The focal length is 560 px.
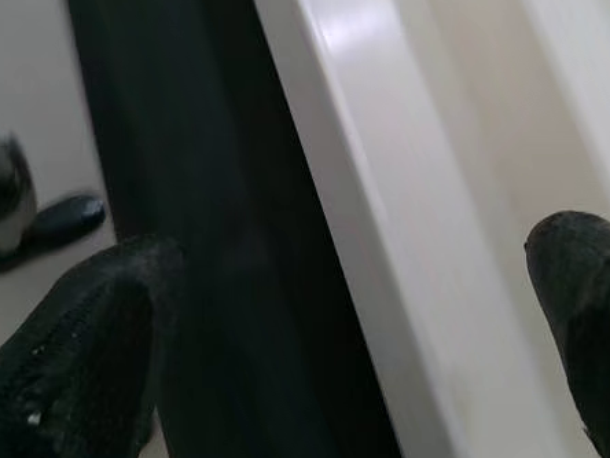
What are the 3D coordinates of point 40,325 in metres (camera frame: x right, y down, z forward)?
(-0.033, 0.012, 0.071)

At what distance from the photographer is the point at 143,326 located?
85 millimetres

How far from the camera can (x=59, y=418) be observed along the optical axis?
64 mm

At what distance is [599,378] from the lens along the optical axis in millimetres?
79

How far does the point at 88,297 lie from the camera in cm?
7.5

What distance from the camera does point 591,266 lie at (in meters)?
0.082

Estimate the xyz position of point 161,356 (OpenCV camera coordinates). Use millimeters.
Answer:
(-24, 21, 94)

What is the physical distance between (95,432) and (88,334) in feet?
0.040

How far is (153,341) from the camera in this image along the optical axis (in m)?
0.089

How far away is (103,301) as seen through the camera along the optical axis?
7.5cm

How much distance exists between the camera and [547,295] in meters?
0.095

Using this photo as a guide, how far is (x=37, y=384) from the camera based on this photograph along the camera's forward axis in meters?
0.064

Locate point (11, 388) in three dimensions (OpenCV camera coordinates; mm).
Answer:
(-33, 18, 64)
